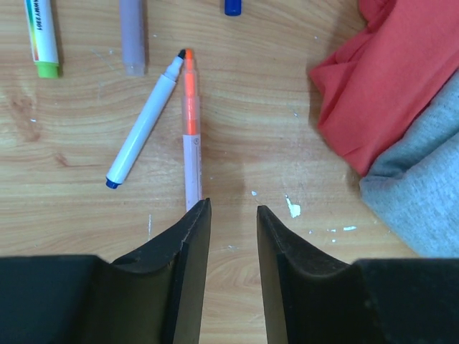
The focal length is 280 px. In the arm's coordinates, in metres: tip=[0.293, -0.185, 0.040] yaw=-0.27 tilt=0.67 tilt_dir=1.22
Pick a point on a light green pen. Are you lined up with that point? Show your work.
Light green pen: pixel (39, 12)
Where the gripper would land if lowered straight down: (230, 195)
Gap right in the image ≈ -0.096 m
Gap up in the image ≈ 0.097 m
Image right, in the arm's axes = (cos(yaw), sin(yaw)) = (cos(-0.27), sin(-0.27)) = (0.964, -0.267)
Image up, in the arm's axes = (-sin(yaw), cos(yaw)) = (0.267, 0.964)
Move = gap right × image right + gap up × image up = -0.096 × (0.964, -0.267) + 0.097 × (0.267, 0.964) = (-0.067, 0.119) m
Target = tip + move = (0.293, -0.185) + (-0.067, 0.119) = (0.226, -0.066) m
Length of the move = √((-0.067)² + 0.119²) = 0.137 m
Lined up (within 0.02 m)? 0.137 ≥ 0.02, so no
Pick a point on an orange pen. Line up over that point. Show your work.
Orange pen: pixel (190, 103)
Where the gripper would land if lowered straight down: (230, 195)
Gap right in the image ≈ -0.025 m
Gap up in the image ≈ 0.055 m
Image right, in the arm's axes = (cos(yaw), sin(yaw)) = (cos(-0.27), sin(-0.27)) = (0.964, -0.267)
Image up, in the arm's axes = (-sin(yaw), cos(yaw)) = (0.267, 0.964)
Move = gap right × image right + gap up × image up = -0.025 × (0.964, -0.267) + 0.055 × (0.267, 0.964) = (-0.009, 0.060) m
Target = tip + move = (0.293, -0.185) + (-0.009, 0.060) = (0.284, -0.125) m
Length of the move = √((-0.009)² + 0.060²) = 0.061 m
Lined up before moving (within 0.02 m)? 0.061 ≥ 0.02, so no
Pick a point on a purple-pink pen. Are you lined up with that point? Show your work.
Purple-pink pen: pixel (131, 64)
Where the gripper would land if lowered straight down: (230, 195)
Gap right in the image ≈ -0.055 m
Gap up in the image ≈ 0.074 m
Image right, in the arm's axes = (cos(yaw), sin(yaw)) = (cos(-0.27), sin(-0.27)) = (0.964, -0.267)
Image up, in the arm's axes = (-sin(yaw), cos(yaw)) = (0.267, 0.964)
Move = gap right × image right + gap up × image up = -0.055 × (0.964, -0.267) + 0.074 × (0.267, 0.964) = (-0.033, 0.086) m
Target = tip + move = (0.293, -0.185) + (-0.033, 0.086) = (0.260, -0.099) m
Length of the move = √((-0.033)² + 0.086²) = 0.092 m
Lined up (within 0.02 m)? 0.092 ≥ 0.02, so no
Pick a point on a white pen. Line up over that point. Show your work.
White pen: pixel (155, 104)
Where the gripper would land if lowered straight down: (230, 195)
Gap right in the image ≈ -0.043 m
Gap up in the image ≈ 0.054 m
Image right, in the arm's axes = (cos(yaw), sin(yaw)) = (cos(-0.27), sin(-0.27)) = (0.964, -0.267)
Image up, in the arm's axes = (-sin(yaw), cos(yaw)) = (0.267, 0.964)
Move = gap right × image right + gap up × image up = -0.043 × (0.964, -0.267) + 0.054 × (0.267, 0.964) = (-0.027, 0.064) m
Target = tip + move = (0.293, -0.185) + (-0.027, 0.064) = (0.266, -0.121) m
Length of the move = √((-0.027)² + 0.064²) = 0.069 m
Lined up before moving (within 0.02 m)? 0.069 ≥ 0.02, so no
